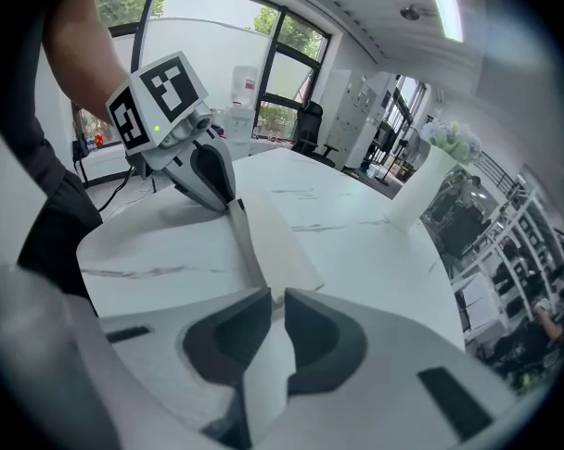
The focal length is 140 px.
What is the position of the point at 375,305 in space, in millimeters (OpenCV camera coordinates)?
(127, 110, 156)

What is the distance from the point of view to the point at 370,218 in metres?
0.323

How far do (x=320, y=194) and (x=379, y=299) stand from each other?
0.254 meters

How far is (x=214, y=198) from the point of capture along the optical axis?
0.581ft

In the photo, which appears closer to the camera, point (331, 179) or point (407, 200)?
point (407, 200)

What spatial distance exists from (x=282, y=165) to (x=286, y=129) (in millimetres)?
2605

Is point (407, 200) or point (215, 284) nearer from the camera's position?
point (215, 284)

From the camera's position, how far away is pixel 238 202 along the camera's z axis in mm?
202

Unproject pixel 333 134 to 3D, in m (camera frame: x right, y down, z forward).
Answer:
(0.850, -1.478, 1.964)

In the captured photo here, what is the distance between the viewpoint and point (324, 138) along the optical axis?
78.01 inches

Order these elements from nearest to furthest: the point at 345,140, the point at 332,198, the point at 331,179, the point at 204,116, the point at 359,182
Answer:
the point at 204,116 < the point at 332,198 < the point at 331,179 < the point at 359,182 < the point at 345,140

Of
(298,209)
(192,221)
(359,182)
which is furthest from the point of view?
(359,182)

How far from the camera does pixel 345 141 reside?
2181mm

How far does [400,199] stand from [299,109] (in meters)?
1.860

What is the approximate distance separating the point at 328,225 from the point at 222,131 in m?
2.168

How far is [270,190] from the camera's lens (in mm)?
289

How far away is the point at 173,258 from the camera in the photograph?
0.134 metres

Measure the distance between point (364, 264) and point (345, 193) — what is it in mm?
251

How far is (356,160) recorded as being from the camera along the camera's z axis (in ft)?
8.941

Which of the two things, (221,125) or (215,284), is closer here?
(215,284)

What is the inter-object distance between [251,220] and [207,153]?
11.7cm

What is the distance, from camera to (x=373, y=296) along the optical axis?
0.166 m

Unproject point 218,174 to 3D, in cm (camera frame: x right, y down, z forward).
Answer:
(-9.6, -7.6, 19.3)
